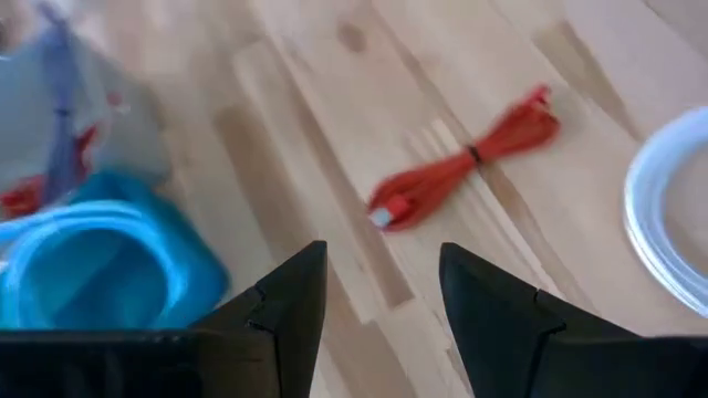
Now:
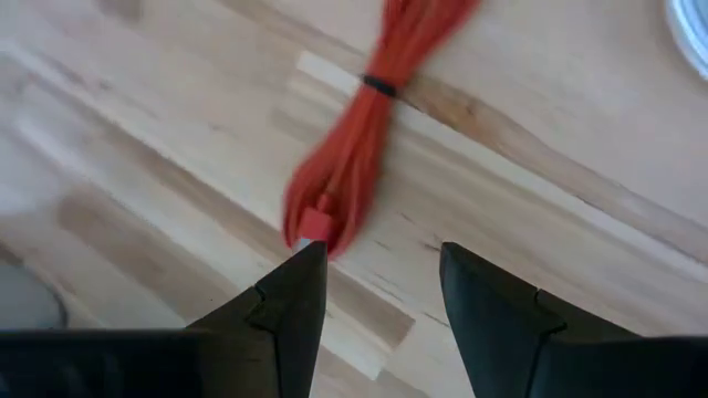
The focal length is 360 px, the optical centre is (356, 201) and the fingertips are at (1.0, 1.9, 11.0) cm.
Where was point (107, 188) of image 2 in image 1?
[266, 121]
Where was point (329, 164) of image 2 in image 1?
[421, 179]
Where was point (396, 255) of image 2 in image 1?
[426, 251]
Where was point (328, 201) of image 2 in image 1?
[409, 197]
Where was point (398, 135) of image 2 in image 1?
[467, 188]
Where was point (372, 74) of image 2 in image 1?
[472, 149]
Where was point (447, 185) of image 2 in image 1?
[479, 228]
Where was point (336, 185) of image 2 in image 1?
[419, 192]
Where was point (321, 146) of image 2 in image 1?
[422, 168]
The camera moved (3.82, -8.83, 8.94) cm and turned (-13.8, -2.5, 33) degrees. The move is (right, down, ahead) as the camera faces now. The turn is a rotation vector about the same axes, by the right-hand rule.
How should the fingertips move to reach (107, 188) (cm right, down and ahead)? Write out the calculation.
Same point in image 1: (266, 121)
Lens distortion: small
Corrected for the turn = (266, 121) rotated by (13.8, 2.5, -33) degrees = (221, 93)
Shift in x = 221 - 107 = 114 px
Pixels from centre = 221 - 356 = -135 px
Depth = (focal length * move right - pixels from centre * move ahead) / shift = (360 * 3.82 - (-135) * 8.94) / 114 = (1375.2 - (-1206.9)) / 114 = 2582.1 / 114 = 22.6 cm
Right of the camera: about -15.8 cm
Down from the camera: about -0.9 cm
From the fingertips = (right, down, depth) - fingertips = (-15.8, -0.9, 22.6) - (1.0, 1.9, 11.0) = (-16.8, -2.8, 11.6) cm
Is that point where the fingertips would close? no
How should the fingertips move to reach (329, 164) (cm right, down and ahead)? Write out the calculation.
Same point in image 1: (421, 179)
Lens distortion: small
Corrected for the turn = (421, 179) rotated by (13.8, 2.5, -33) degrees = (391, 54)
Shift in y = 54 - 164 = -110 px
Pixels from centre = 54 - 201 = -147 px
Depth = (focal length * move down - pixels from centre * move ahead) / shift = (360 * (-8.83) - (-147) * 8.94) / (-110) = (-3178.8 - (-1314.18)) / (-110) = -1864.62 / (-110) = 17.0 cm
Right of the camera = (x - centre x) * depth / focal length = (329 - 356) * 17.0 / 360 = -1.3 cm
Down from the camera = (y - centre y) * depth / focal length = (164 - 201) * 17.0 / 360 = -1.7 cm
From the fingertips = (right, down, depth) - fingertips = (-1.3, -1.7, 17.0) - (1.0, 1.9, 11.0) = (-2.3, -3.6, 6.0) cm
Is that point where the fingertips would close? no
